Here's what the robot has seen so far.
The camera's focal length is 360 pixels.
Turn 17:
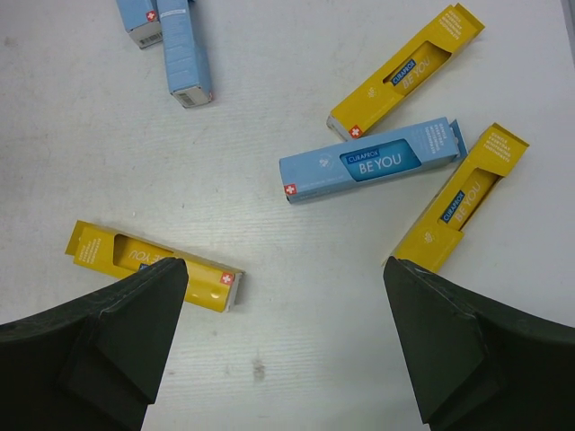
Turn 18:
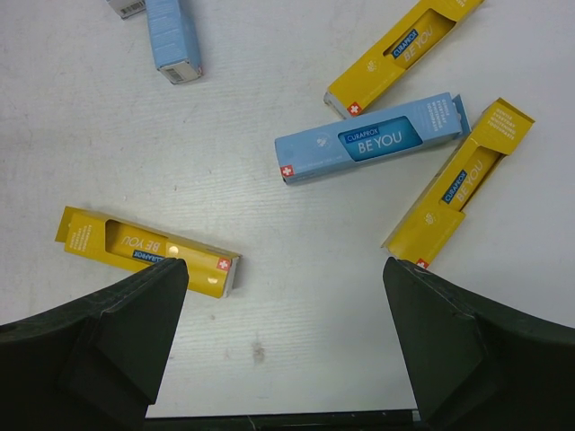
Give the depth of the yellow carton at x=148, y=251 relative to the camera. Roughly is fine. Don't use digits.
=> thirteen inches
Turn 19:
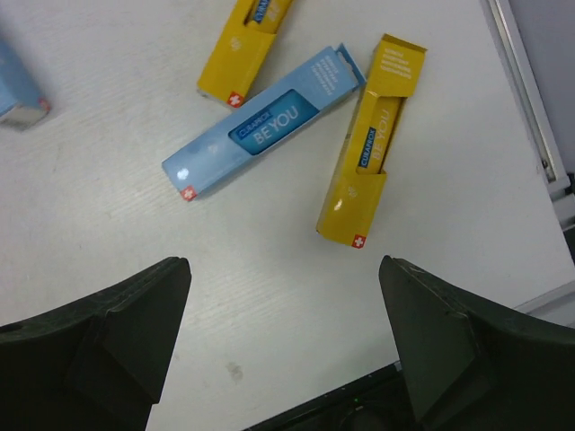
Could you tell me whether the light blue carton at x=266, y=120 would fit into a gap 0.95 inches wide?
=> no
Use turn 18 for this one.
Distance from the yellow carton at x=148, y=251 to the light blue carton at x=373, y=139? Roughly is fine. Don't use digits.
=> nine inches
